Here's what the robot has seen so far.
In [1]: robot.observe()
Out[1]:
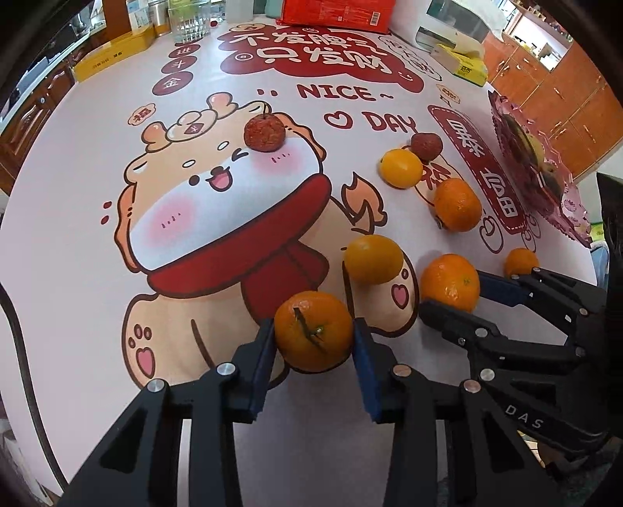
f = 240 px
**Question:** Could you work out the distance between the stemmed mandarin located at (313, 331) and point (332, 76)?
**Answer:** Just about 0.300 m.

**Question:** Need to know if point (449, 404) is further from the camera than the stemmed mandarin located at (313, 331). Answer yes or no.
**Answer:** No.

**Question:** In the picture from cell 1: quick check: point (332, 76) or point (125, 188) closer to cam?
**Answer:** Point (125, 188), it seems.

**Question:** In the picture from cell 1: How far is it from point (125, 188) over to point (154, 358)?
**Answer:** I'd say 0.136 m.

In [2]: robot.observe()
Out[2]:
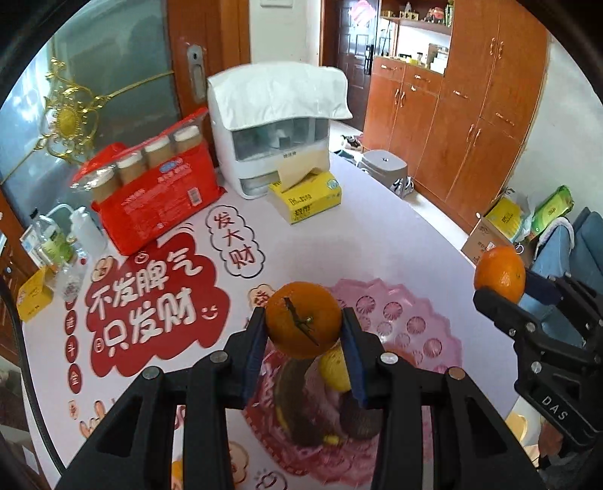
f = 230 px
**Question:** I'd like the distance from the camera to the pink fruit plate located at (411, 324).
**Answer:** That's 0.300 m.

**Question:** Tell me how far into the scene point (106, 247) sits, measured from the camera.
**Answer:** It's 0.436 m away.

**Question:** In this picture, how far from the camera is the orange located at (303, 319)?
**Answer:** I'd estimate 0.098 m.

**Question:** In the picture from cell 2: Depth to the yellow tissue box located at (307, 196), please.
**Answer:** 0.457 m or so.

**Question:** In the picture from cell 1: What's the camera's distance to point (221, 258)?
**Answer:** The camera is 0.143 m from point (221, 258).

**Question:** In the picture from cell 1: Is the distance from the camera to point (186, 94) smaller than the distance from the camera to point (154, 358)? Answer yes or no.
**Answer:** No.

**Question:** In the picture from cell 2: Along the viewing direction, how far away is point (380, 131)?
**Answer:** Close to 1.815 m.

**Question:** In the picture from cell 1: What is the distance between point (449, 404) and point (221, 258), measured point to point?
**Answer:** 0.142 m or so.

